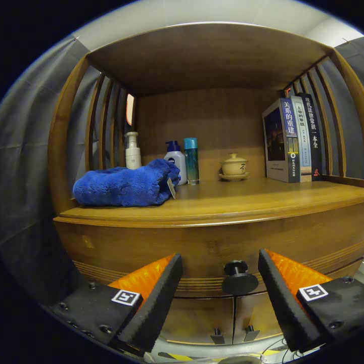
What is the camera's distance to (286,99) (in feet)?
0.98

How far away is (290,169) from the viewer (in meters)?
0.32

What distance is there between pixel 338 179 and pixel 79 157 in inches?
23.15

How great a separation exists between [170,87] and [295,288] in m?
0.62

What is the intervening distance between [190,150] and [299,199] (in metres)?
0.32

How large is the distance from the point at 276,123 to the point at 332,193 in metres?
0.27

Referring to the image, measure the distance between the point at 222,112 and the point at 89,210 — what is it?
1.632 ft

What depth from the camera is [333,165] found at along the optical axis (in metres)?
0.26

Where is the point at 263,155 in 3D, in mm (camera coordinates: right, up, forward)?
(262, 106, 492)

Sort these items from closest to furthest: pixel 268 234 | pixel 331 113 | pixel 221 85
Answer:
1. pixel 268 234
2. pixel 331 113
3. pixel 221 85

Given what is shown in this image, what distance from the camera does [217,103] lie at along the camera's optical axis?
0.50 metres

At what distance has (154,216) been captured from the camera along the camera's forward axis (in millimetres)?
192

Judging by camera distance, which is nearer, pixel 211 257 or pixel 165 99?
pixel 211 257

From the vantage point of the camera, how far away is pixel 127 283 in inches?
3.55

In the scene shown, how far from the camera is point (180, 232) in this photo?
0.18m

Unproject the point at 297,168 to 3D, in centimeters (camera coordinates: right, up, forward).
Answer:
(26.0, 3.9, 31.2)

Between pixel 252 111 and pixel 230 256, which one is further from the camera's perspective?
pixel 252 111

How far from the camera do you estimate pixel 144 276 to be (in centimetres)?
10.2

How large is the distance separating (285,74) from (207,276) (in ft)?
1.95

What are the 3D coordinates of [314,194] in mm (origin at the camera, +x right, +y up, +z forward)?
(197, -21, 190)

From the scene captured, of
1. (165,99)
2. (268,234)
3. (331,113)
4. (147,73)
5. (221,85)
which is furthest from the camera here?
(165,99)

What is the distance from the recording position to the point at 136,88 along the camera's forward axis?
0.46 meters

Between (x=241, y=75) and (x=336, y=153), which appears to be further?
(x=241, y=75)
